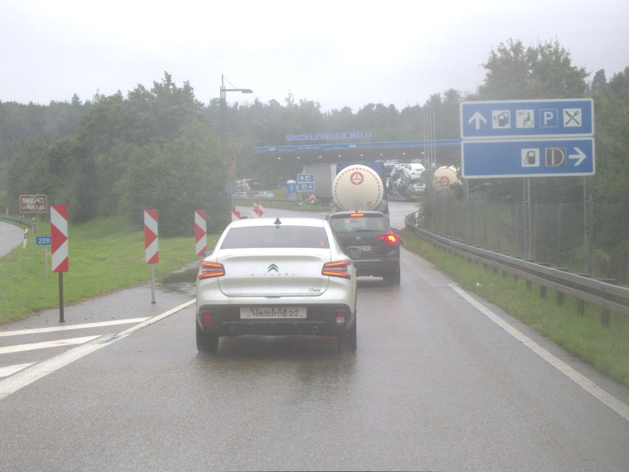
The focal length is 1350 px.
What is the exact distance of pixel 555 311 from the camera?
65.3 ft

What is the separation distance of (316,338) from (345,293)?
0.54 meters

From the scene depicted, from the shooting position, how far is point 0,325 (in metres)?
19.2

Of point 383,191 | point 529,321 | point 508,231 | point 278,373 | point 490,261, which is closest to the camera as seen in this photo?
point 278,373

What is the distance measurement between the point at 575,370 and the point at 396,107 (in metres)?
32.8

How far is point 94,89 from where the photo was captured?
2013cm

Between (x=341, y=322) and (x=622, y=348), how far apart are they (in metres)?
3.09

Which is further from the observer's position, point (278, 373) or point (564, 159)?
point (564, 159)

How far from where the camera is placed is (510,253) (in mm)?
31167

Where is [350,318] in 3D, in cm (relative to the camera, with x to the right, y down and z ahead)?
(37, 85, 1383)

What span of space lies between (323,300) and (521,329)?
5393 mm

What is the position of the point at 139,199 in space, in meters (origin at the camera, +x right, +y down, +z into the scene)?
(-3.25, -0.68, 25.06)

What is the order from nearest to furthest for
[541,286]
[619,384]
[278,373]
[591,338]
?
[619,384]
[278,373]
[591,338]
[541,286]

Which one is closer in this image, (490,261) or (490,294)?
(490,294)

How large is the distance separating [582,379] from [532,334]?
4936 millimetres

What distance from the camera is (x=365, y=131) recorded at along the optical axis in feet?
178

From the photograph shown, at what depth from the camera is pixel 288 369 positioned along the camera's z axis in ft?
44.8

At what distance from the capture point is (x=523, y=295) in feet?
79.2

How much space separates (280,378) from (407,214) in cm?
4109

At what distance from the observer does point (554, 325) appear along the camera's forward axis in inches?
725

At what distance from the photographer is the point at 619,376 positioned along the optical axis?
12816 millimetres

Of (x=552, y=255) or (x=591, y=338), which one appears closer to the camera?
(x=591, y=338)

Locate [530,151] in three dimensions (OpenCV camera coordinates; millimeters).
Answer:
(7292, -2837, 45426)
